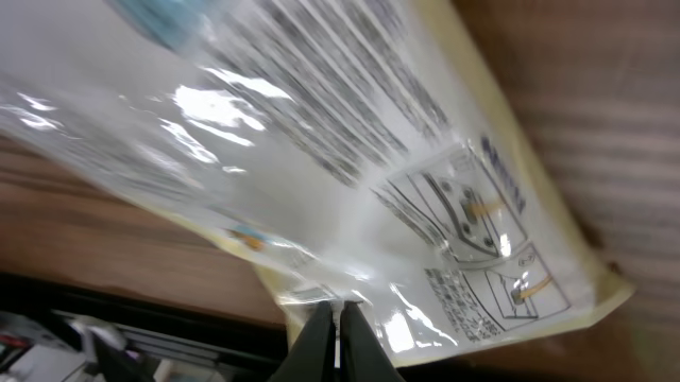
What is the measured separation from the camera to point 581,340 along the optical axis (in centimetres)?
15.3

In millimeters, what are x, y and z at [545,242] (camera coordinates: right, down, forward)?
(65, 16, 106)

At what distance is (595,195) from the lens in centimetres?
9.9

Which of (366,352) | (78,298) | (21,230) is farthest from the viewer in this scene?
(78,298)

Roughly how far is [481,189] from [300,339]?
0.06 m

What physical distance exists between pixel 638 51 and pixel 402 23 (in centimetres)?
5.0

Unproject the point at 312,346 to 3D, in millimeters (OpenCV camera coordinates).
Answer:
(-5, 30, 67)

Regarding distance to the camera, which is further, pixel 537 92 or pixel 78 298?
pixel 78 298

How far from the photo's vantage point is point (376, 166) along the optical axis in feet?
0.32

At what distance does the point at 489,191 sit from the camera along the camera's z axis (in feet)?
0.31

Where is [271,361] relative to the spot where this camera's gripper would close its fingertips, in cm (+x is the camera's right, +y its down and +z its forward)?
(-4.0, 7.1, 11.7)

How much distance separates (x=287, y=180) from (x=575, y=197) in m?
0.09

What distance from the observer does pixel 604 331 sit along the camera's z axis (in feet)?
0.47

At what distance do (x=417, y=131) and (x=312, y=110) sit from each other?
0.03 metres

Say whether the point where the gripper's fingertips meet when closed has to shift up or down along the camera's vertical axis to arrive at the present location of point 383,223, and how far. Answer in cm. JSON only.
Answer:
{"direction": "up", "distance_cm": 2.4}

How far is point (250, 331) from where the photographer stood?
0.22 meters

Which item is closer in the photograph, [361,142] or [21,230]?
[361,142]

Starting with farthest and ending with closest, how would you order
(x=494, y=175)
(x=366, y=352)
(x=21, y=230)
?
(x=21, y=230) → (x=494, y=175) → (x=366, y=352)

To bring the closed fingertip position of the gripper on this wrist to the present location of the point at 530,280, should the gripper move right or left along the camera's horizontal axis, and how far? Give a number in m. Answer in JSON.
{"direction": "right", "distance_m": 0.065}

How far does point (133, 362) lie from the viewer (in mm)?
260

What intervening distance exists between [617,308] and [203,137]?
6.44 inches

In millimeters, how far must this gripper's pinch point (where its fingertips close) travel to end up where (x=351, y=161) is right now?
43

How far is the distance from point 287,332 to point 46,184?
148mm

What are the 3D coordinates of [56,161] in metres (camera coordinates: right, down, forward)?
(-0.119, -0.012, 0.144)

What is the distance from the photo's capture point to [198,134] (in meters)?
0.10

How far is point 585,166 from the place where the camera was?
93mm

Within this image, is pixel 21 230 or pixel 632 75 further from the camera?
pixel 21 230
